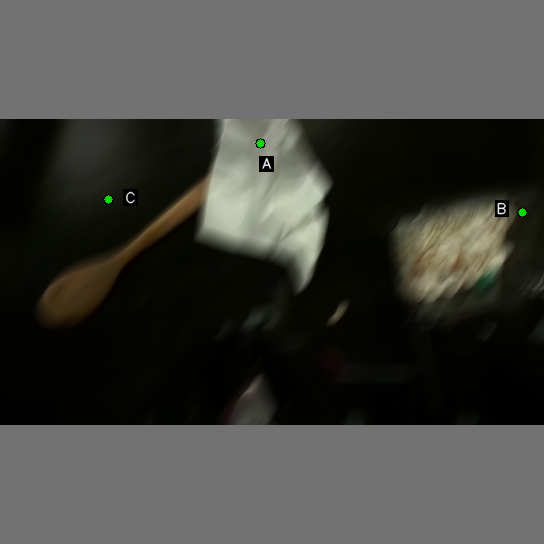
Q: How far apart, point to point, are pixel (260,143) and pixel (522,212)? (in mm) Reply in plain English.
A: Around 328 mm.
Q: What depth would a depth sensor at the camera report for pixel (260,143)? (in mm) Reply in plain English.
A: 331 mm from the camera.
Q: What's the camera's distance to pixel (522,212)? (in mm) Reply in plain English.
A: About 381 mm.
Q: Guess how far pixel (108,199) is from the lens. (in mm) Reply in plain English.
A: Roughly 317 mm.
